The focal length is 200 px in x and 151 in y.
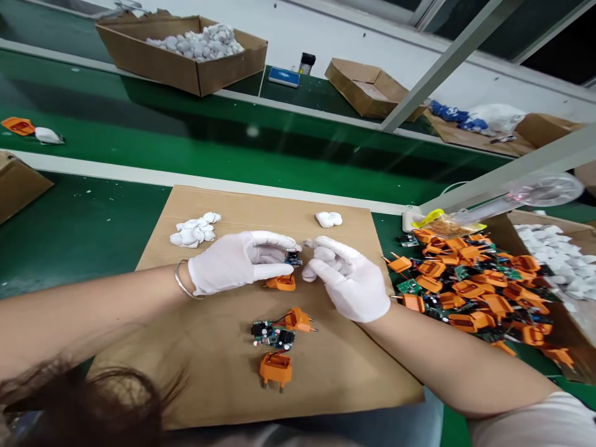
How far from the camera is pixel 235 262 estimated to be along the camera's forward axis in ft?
0.68

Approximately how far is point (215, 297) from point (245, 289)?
41 millimetres

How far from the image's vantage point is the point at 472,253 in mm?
334

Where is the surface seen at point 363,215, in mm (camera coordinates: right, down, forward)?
(131, -21, 416)

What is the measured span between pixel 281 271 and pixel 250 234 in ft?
0.22

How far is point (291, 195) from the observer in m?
0.37

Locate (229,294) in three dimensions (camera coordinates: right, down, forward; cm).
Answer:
(-9.5, 13.0, 26.2)

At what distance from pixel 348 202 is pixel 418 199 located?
21.9 cm

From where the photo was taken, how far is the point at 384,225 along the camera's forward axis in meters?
0.43

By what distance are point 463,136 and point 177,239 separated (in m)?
1.14

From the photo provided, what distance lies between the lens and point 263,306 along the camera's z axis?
0.26 metres

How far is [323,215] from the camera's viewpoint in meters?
0.36

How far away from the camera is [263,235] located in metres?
0.23

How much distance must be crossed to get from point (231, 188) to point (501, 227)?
1.950 ft

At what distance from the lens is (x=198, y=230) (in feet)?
0.91

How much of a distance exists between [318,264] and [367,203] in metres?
0.26

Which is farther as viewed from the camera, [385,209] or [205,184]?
[385,209]

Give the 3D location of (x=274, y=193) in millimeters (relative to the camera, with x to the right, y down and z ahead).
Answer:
(-44, -74, 362)

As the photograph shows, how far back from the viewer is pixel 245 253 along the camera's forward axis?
0.708 ft
